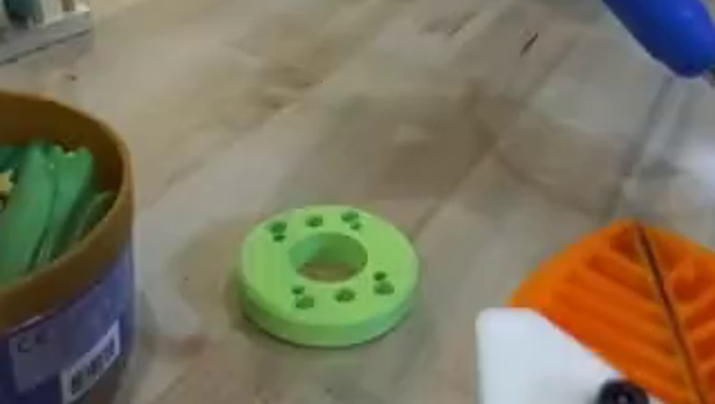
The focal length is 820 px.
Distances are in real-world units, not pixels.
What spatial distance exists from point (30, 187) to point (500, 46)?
1.434 ft

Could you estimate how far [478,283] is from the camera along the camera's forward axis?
422 mm

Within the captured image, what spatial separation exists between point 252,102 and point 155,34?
0.398 feet

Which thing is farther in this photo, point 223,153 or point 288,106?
point 288,106

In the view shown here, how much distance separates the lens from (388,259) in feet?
1.325

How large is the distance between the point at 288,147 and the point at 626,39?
0.343m

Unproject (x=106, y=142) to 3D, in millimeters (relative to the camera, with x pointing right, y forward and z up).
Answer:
(-99, 337, 24)

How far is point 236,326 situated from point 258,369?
30 mm

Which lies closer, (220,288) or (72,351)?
(72,351)

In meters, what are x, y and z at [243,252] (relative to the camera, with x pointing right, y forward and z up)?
(-0.054, 0.401, -0.024)

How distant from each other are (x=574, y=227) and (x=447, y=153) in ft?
0.328

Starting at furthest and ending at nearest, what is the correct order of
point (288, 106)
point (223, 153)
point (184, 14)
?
point (184, 14)
point (288, 106)
point (223, 153)

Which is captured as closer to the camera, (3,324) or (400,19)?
(3,324)

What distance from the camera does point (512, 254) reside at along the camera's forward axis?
444 mm

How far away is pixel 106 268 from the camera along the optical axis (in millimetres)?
293

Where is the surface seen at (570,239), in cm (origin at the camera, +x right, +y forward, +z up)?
(12.3, 45.9, -2.1)

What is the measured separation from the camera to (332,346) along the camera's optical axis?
0.379 meters

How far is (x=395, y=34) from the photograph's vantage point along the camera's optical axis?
2.171 feet

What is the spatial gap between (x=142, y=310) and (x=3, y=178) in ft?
0.315

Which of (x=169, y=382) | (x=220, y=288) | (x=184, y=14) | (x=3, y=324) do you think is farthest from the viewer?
(x=184, y=14)

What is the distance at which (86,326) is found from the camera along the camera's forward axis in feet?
0.966

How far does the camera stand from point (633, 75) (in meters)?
0.633

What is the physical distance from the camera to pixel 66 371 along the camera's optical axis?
0.295 m
